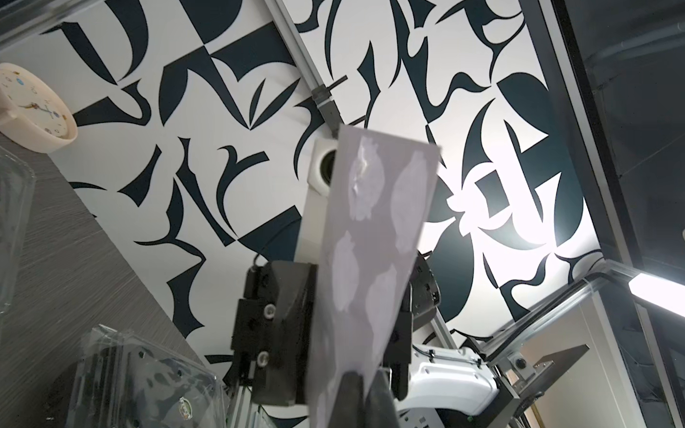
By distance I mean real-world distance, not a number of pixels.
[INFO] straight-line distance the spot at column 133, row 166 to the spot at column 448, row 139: 0.64 m
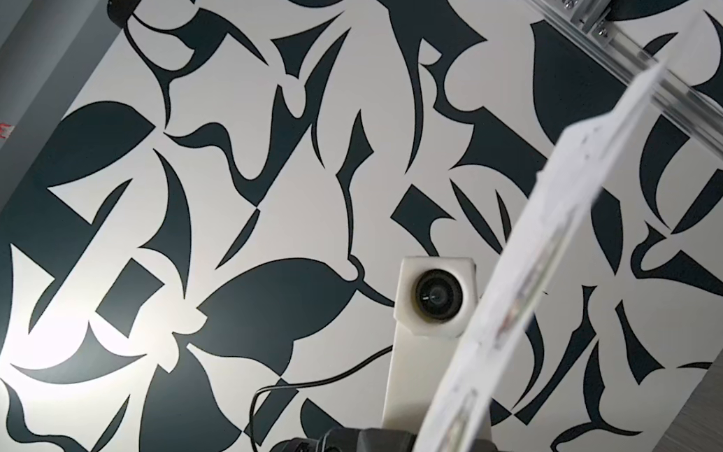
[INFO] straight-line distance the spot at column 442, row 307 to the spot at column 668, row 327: 0.62 m
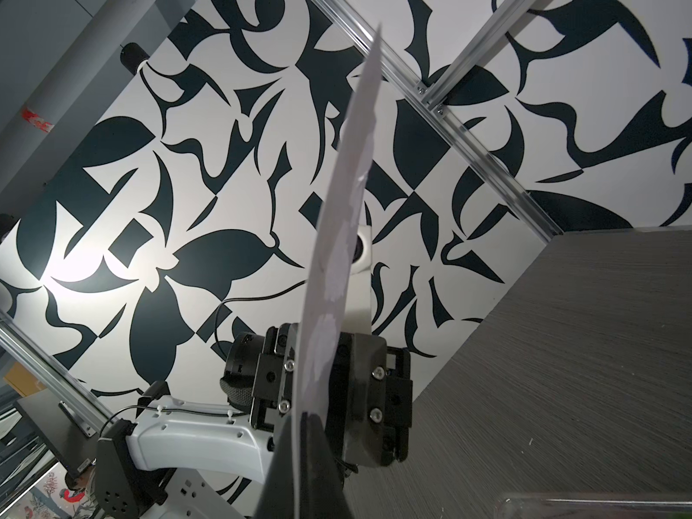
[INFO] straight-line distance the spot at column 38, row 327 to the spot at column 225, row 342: 0.43 m
